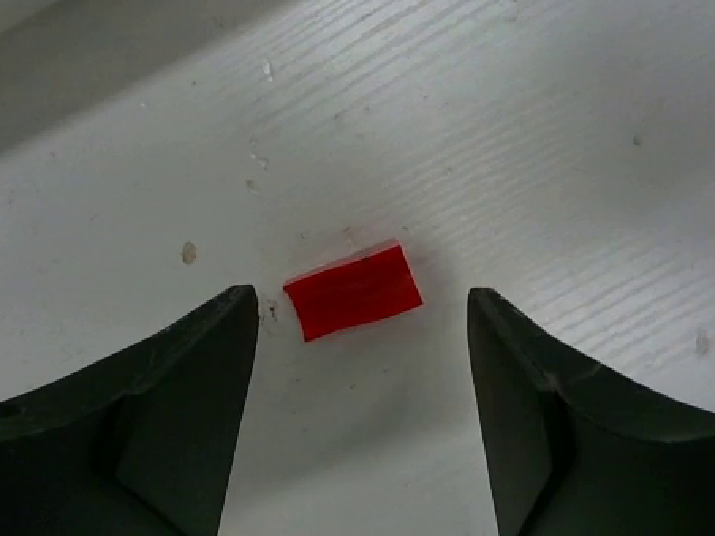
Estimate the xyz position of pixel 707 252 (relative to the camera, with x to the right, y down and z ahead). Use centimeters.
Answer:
(9.7, -0.4, 16.6)

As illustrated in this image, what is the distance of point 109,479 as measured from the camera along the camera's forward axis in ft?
0.25

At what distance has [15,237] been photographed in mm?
165

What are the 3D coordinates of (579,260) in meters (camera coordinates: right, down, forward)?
(0.061, -0.002, 0.166)

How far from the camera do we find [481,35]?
0.16 m

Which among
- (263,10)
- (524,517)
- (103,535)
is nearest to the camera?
(103,535)

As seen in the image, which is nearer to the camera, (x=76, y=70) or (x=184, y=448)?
(x=184, y=448)

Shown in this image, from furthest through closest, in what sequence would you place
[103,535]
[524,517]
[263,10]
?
[263,10], [524,517], [103,535]

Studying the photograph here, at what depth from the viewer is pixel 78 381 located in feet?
0.30

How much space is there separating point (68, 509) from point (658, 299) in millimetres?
153

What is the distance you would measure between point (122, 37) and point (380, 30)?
0.217 ft

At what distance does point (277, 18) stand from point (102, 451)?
120 millimetres

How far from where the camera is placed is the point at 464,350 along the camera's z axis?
0.17m

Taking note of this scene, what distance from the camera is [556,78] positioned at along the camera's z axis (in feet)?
0.52

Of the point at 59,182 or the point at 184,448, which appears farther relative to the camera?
the point at 59,182

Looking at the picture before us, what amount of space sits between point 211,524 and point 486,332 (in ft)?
0.21

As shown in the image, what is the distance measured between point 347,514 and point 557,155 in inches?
4.52

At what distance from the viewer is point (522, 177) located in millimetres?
163

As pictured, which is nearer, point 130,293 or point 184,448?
point 184,448

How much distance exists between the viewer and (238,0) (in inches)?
6.17

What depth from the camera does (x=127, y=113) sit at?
6.33 inches

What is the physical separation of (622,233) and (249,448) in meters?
0.12

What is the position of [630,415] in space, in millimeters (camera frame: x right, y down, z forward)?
(33, 18, 73)
